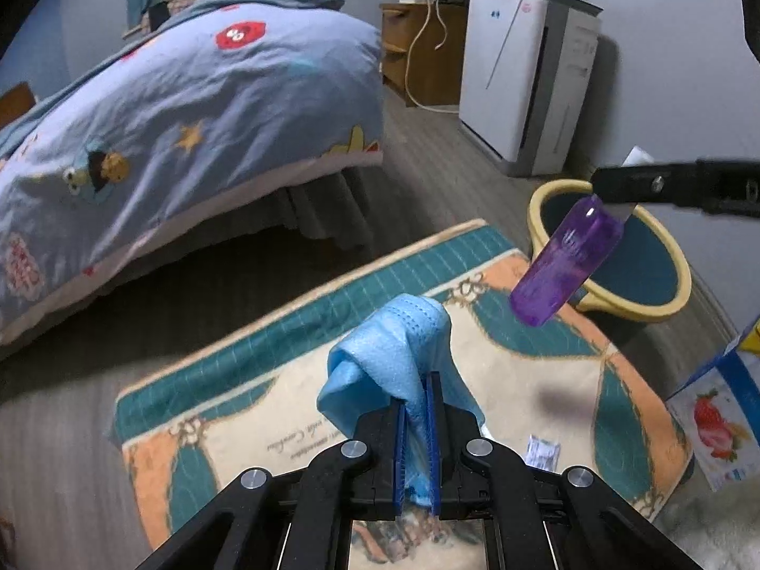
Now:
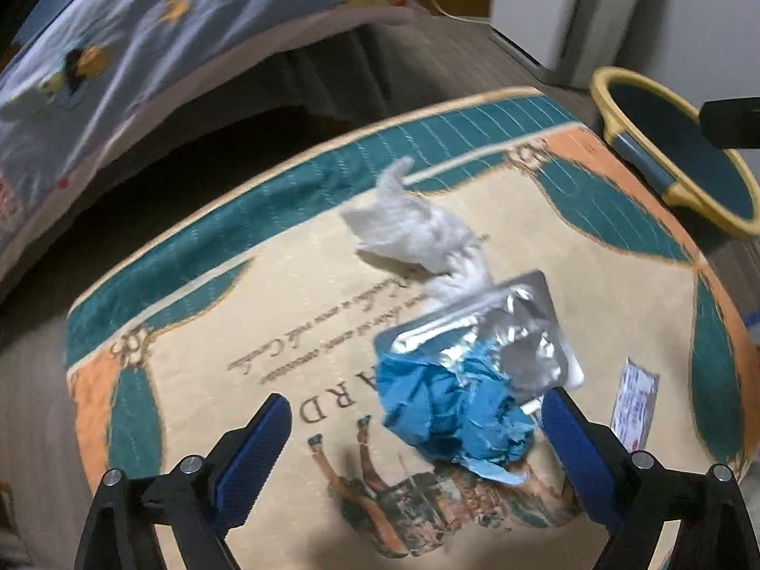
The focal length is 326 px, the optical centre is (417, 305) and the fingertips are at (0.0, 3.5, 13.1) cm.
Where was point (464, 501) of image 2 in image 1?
[421, 527]
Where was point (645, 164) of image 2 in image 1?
[563, 279]
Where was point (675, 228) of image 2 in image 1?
[587, 329]
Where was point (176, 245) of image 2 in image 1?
[220, 362]
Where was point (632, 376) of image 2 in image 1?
[534, 446]
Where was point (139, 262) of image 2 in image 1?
[190, 370]
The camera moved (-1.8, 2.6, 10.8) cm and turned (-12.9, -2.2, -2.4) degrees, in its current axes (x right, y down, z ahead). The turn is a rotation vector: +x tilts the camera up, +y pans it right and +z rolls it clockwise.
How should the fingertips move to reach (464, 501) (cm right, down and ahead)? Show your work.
In image 1: (421, 527)
Lens distortion: too large to triangulate
Estimated depth: about 13.9 cm
Right of the camera: about 2.3 cm
Down from the camera: about 9.7 cm
From the fingertips = (right, down, depth) - fingertips = (2.3, 9.7, 13.9) - (0.0, 3.5, 13.1) = (2.3, 6.2, 0.8) cm
Is that point where the fingertips would close? no
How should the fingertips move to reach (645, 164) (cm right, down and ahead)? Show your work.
In image 1: (563, 279)
Lens distortion: too large to triangulate
Estimated depth: about 20.6 cm
Right of the camera: about 19.2 cm
Down from the camera: about -11.9 cm
From the fingertips = (right, down, depth) - fingertips = (19.2, -11.9, 20.6) - (0.0, 3.5, 13.1) = (19.2, -15.4, 7.5) cm
Is that point where the fingertips would close? no
